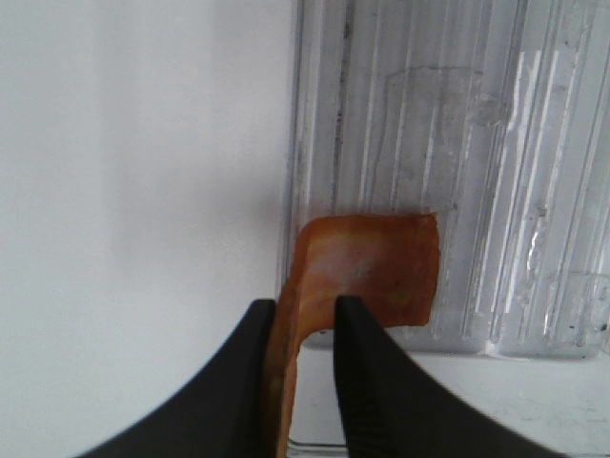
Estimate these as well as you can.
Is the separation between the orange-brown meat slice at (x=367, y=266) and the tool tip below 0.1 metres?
yes
